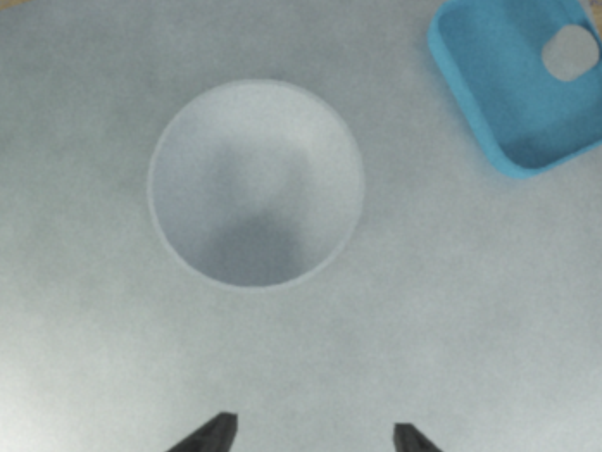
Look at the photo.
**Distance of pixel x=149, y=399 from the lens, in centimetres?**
27.8 centimetres.

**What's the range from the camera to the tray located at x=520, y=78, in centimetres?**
29.4 centimetres.

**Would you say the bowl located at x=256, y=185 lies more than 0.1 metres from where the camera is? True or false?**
True.

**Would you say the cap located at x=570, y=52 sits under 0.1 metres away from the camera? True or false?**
False.

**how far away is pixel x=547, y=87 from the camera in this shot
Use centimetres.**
29.3 centimetres.

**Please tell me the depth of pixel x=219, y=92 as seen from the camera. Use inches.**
10.4 inches.

